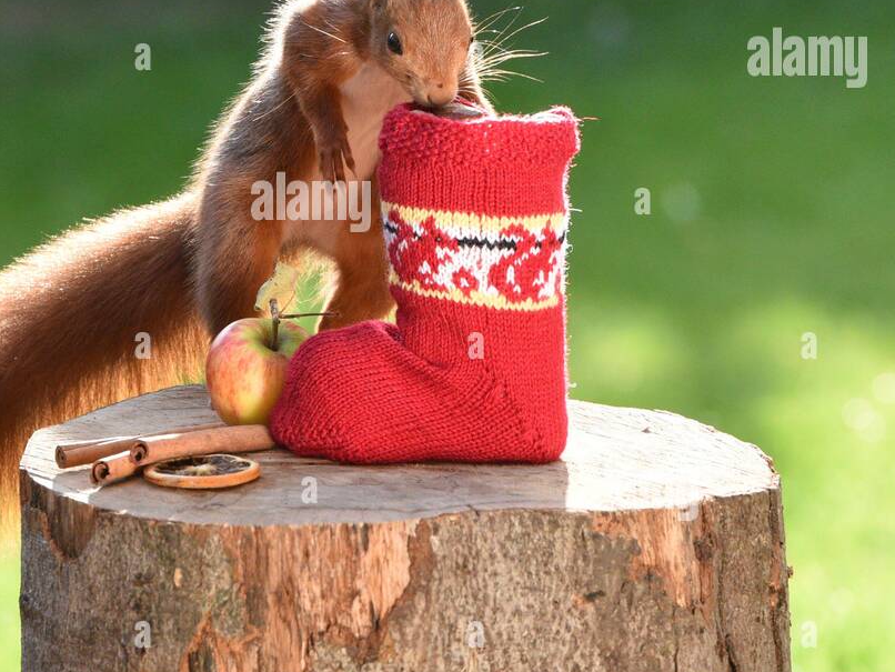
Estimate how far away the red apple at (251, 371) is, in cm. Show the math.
Opposite edges: (257, 317), (257, 424)
Physical size ≈ 14.4 cm
Size in pixels = 424 − 317 = 107 px
Focal length ≈ 1830 px
Distance = focal length × physical size / size in pixels = 1830 × 14.4 / 107 = 246.3 cm
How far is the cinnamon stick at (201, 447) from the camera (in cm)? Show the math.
Opposite edges: (129, 451), (270, 436)
Physical size ≈ 18.1 cm
Size in pixels = √((270 − 129)² + (451 − 436)²) = 142 px
Distance = focal length × physical size / size in pixels = 1830 × 18.1 / 142 = 233.3 cm
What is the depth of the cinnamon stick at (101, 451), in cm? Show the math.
Opposite edges: (54, 453), (140, 438)
Physical size ≈ 11.0 cm
Size in pixels = √((140 − 54)² + (453 − 438)²) = 87 px
Distance = focal length × physical size / size in pixels = 1830 × 11.0 / 87 = 231.4 cm
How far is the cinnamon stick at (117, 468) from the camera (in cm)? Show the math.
Opposite edges: (91, 476), (136, 461)
Physical size ≈ 5.8 cm
Size in pixels = √((136 − 91)² + (476 − 461)²) = 47 px
Distance = focal length × physical size / size in pixels = 1830 × 5.8 / 47 = 225.8 cm
